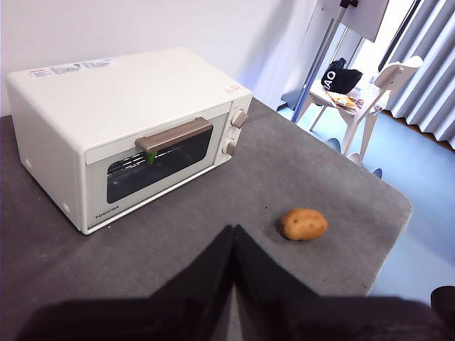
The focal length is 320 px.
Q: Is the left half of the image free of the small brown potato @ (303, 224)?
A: yes
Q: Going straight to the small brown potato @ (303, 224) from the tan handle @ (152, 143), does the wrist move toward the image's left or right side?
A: right
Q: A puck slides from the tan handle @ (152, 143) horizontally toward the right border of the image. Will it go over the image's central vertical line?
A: yes
